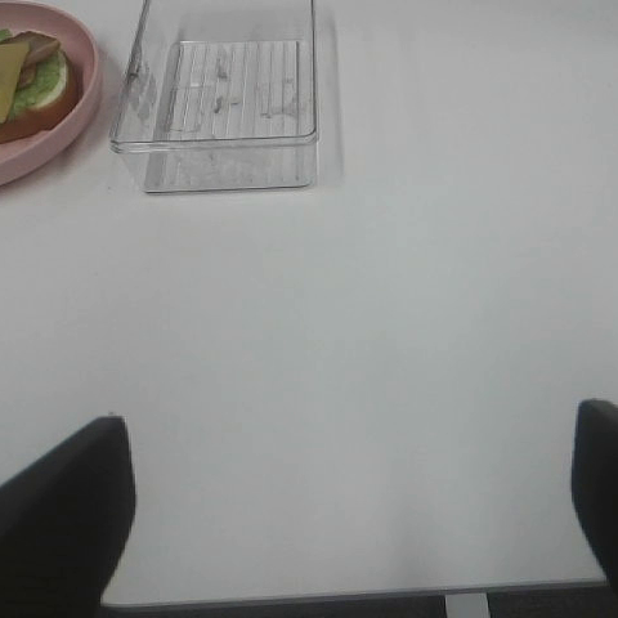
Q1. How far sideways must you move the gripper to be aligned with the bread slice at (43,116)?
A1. 21.0 cm left to line up with the bread slice at (43,116).

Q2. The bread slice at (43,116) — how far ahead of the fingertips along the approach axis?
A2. Approx. 38.5 cm.

